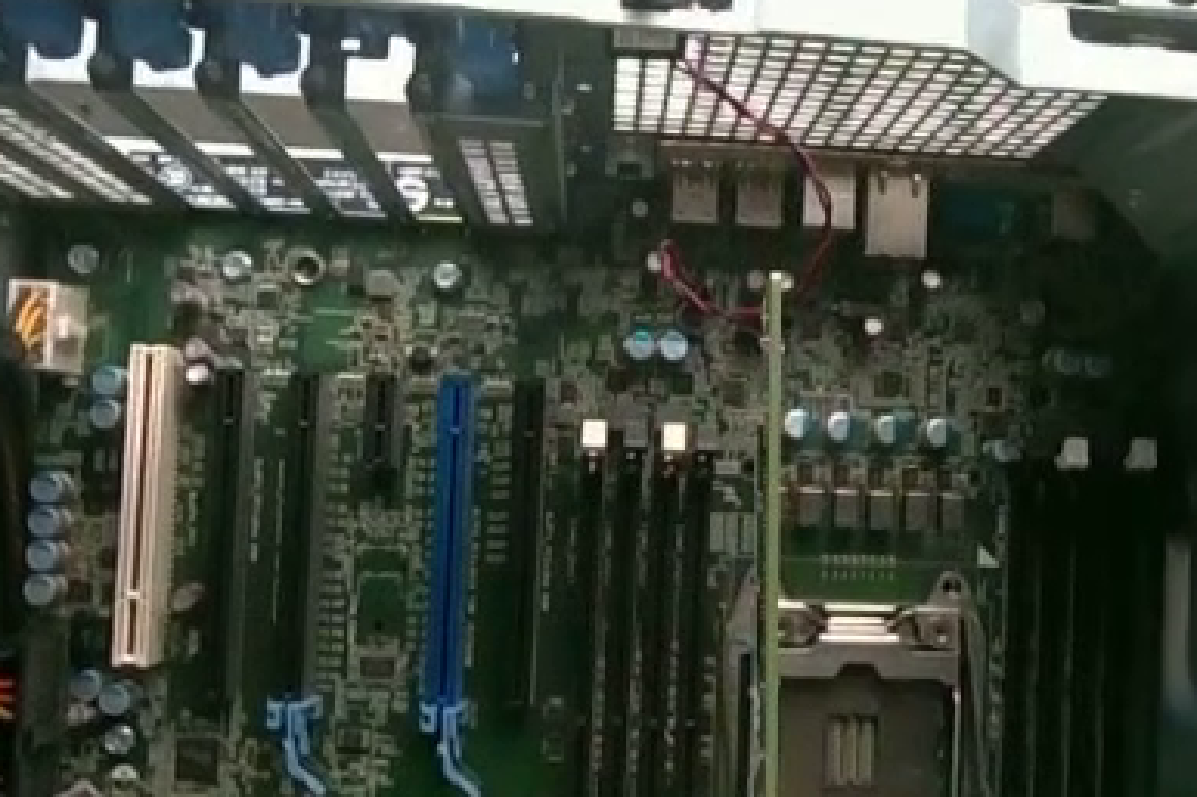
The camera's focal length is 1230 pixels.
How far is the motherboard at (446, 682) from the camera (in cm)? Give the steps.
Actual size ≈ 26.0 cm
Opposite edges: (68, 688), (1001, 674)
Size in pixels = √((1001 − 68)² + (688 − 674)²) = 933 px
Distance = focal length × actual size / size in pixels = 1230 × 26.0 / 933 = 34.3 cm
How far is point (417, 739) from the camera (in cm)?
34.2
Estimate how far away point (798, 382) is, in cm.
35.6
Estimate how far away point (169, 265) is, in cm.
34.2
